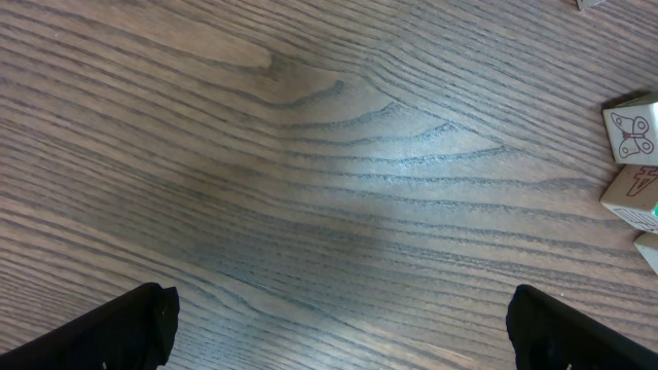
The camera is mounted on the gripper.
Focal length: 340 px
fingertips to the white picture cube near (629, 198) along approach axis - 3.0 in.
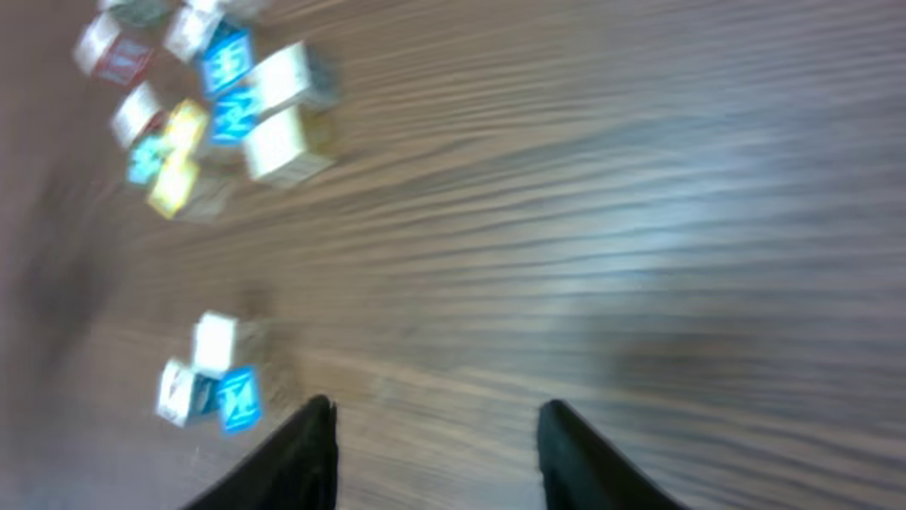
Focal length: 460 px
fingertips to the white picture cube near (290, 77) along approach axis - 7.8 in.
